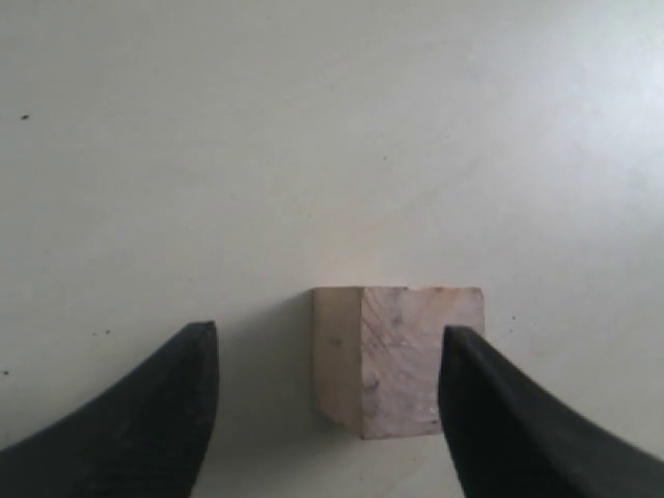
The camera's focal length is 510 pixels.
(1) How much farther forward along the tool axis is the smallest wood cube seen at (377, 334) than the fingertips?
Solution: Ignoring sideways offset, the smallest wood cube seen at (377, 334) is ahead of the fingertips along the gripper's axis by 19 mm.
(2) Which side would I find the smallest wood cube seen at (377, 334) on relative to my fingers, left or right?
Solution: The side of the gripper that the smallest wood cube seen at (377, 334) is on is the right.
